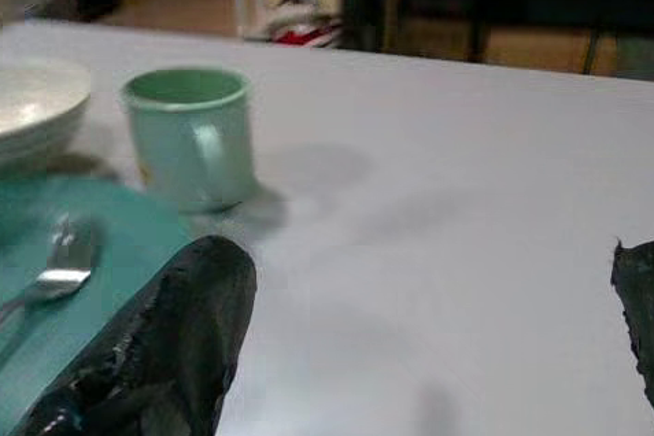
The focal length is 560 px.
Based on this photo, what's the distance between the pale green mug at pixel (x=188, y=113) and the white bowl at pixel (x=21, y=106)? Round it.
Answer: 18 cm
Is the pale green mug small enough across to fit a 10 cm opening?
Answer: yes
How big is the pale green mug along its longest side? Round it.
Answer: 10 cm
